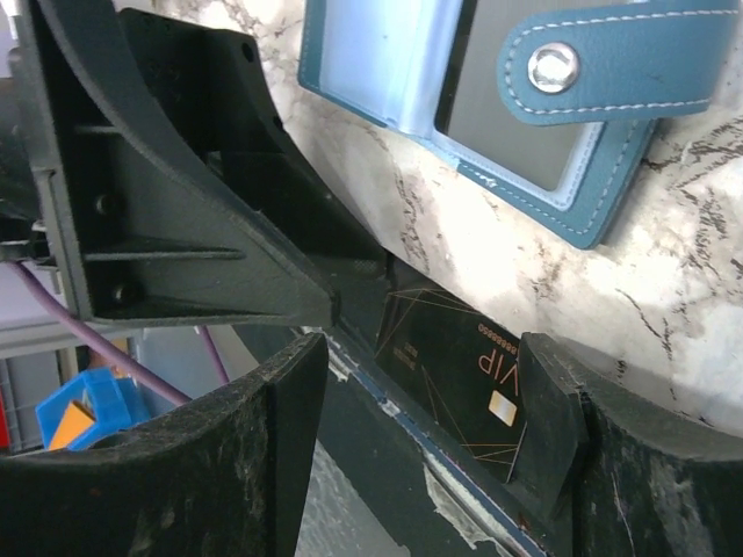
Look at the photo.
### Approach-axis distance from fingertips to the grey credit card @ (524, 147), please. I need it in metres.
0.04 m ahead.

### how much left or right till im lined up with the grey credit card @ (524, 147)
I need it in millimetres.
It's 28 mm right.

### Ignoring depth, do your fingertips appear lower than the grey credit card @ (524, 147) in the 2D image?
Yes.

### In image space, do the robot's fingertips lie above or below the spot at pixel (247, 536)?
The robot's fingertips appear above the spot at pixel (247, 536) in the photo.

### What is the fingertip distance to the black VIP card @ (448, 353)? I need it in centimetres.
4 cm.

